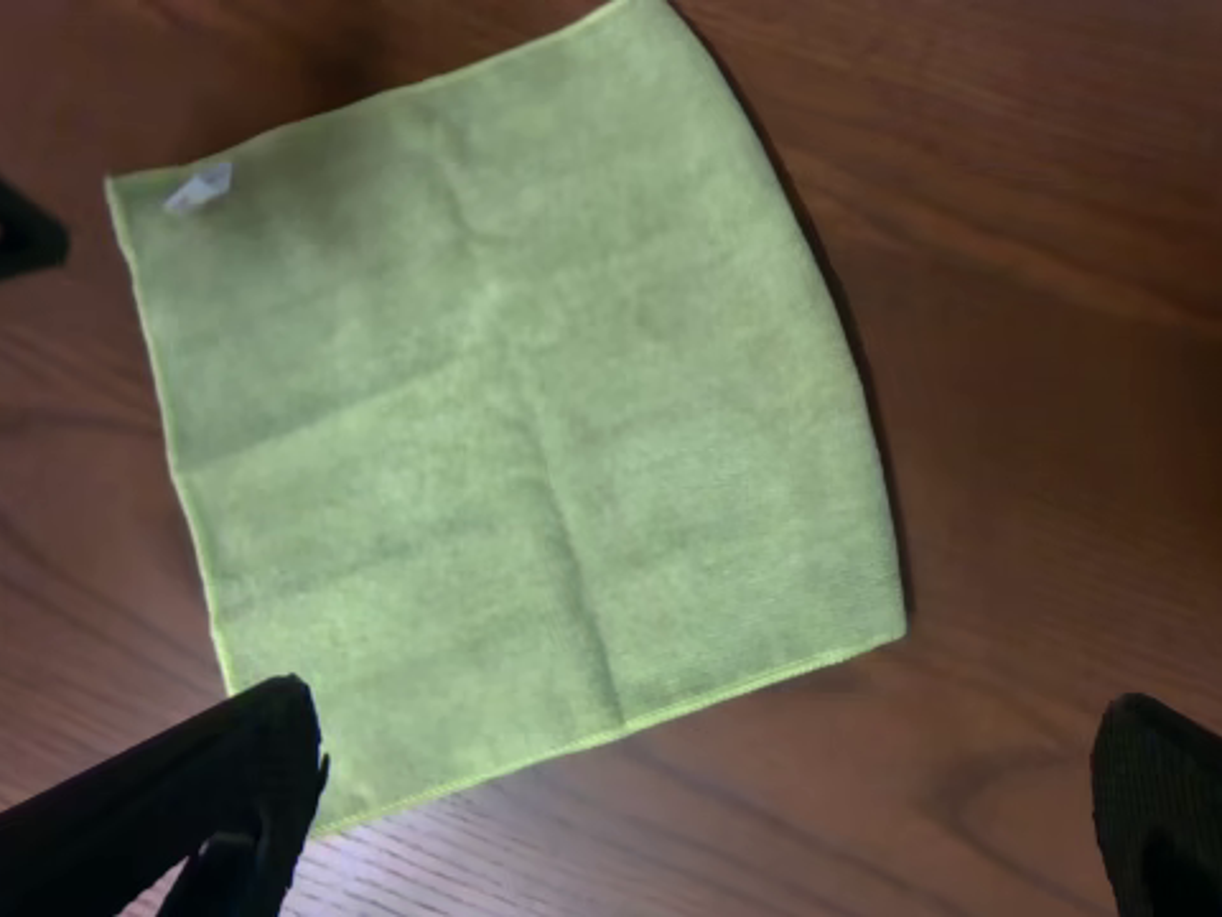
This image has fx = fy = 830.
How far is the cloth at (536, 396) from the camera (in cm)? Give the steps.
Physical size ≈ 29.6 cm
Endpoints: (187, 517), (842, 291)
Size in the image = √((842 - 187)² + (517 - 291)²) = 693 px
Distance = focal length × physical size / size in the image = 830 × 29.6 / 693 = 35.5 cm
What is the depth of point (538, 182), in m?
0.37
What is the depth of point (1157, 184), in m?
0.36
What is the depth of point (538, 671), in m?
0.33
